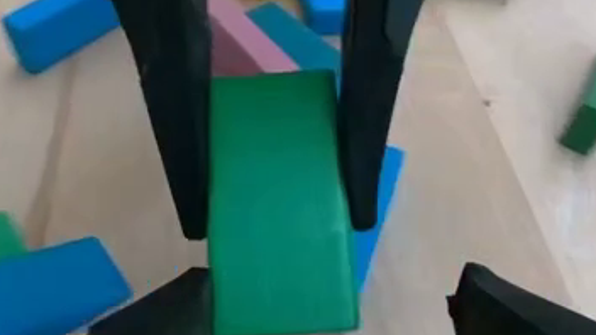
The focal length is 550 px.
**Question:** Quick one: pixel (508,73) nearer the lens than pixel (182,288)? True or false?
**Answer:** false

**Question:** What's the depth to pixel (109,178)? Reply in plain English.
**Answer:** Relative to the camera, pixel (109,178) sits at a depth of 21.6 cm.

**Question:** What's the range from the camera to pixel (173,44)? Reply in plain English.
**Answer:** The camera is separated from pixel (173,44) by 10.9 cm.

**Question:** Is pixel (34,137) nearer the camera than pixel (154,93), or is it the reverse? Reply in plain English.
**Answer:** Depth-wise, of pixel (34,137) and pixel (154,93), the nearer is pixel (154,93).

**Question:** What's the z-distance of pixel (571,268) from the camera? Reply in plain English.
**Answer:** The z-distance from the camera to pixel (571,268) is 20.5 cm.

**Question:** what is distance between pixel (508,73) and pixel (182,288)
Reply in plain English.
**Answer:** A string stretched from pixel (508,73) to pixel (182,288) would measure 23.0 cm.

